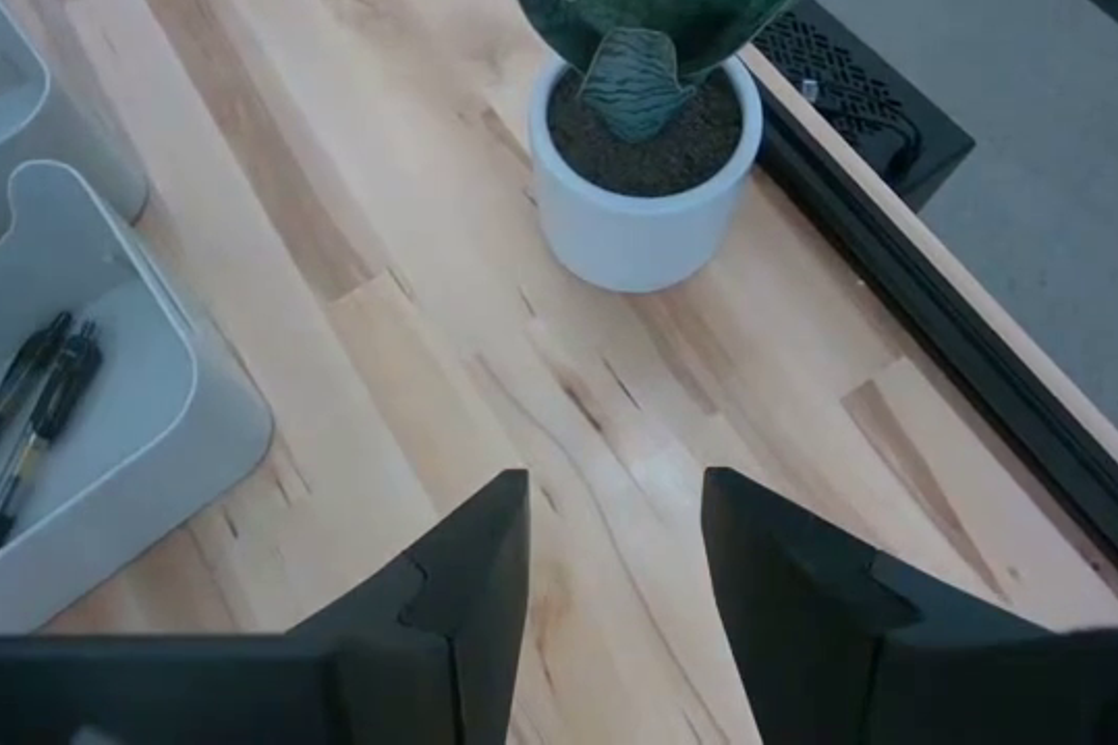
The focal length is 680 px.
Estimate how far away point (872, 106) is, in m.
0.680
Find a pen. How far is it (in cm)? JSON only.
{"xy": [77, 362], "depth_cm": 31.4}
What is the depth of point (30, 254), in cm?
29.4
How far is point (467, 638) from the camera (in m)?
0.063
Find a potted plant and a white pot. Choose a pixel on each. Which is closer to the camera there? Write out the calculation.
Potted plant: pixel (644, 98), depth ≈ 23.0 cm
White pot: pixel (635, 243), depth ≈ 28.3 cm
Depths: 23.0 < 28.3
Closer to the camera: potted plant
